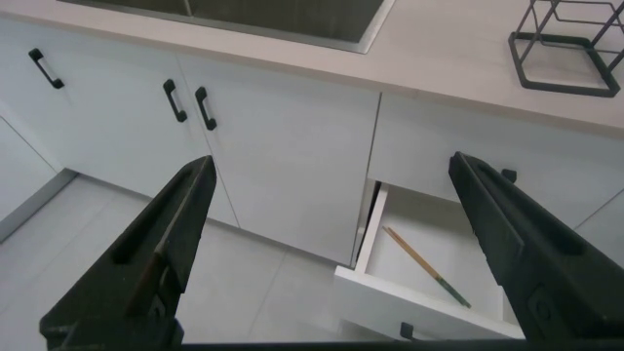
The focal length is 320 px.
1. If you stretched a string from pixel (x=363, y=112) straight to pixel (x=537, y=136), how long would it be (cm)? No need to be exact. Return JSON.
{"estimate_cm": 25}
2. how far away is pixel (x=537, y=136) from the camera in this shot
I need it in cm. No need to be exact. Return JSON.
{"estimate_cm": 44}
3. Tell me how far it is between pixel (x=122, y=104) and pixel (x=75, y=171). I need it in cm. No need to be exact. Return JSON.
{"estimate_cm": 71}
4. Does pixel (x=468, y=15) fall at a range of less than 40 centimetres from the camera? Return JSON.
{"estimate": false}
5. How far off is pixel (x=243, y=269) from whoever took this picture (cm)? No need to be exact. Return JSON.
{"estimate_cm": 106}
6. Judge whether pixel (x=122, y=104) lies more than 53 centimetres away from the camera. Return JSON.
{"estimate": true}
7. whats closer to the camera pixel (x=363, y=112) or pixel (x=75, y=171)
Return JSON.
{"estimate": "pixel (x=363, y=112)"}
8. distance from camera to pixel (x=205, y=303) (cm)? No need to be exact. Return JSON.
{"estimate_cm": 100}
